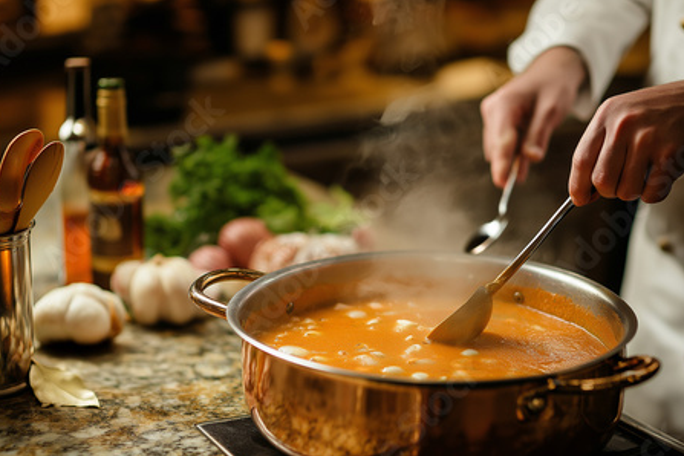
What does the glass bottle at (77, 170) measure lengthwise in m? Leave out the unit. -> 0.25
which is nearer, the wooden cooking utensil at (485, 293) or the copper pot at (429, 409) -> copper pot
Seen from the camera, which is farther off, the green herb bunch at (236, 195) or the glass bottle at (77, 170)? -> green herb bunch
